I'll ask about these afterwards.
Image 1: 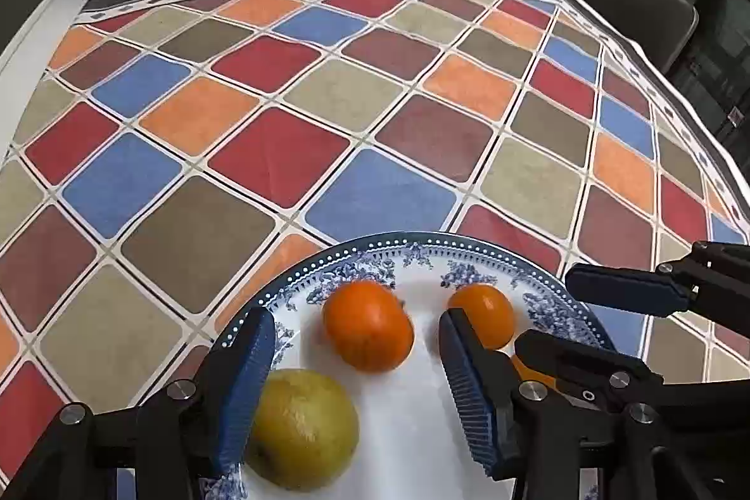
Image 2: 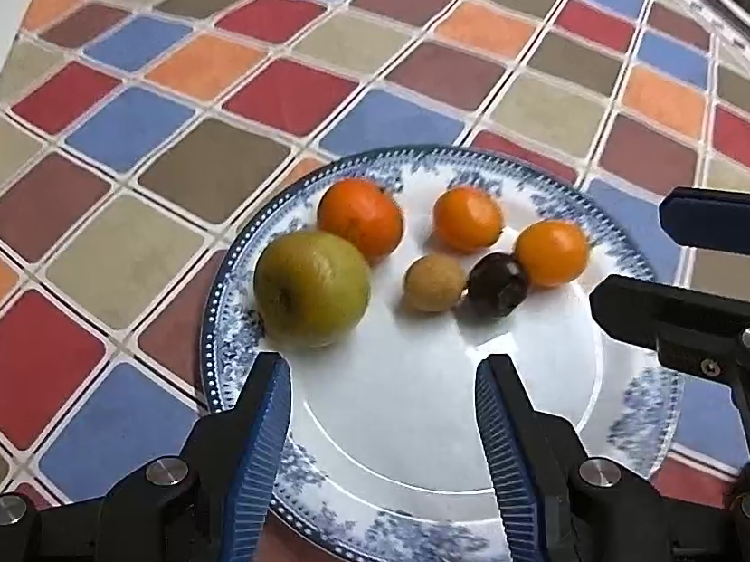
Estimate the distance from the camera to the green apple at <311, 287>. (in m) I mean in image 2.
0.211 m.

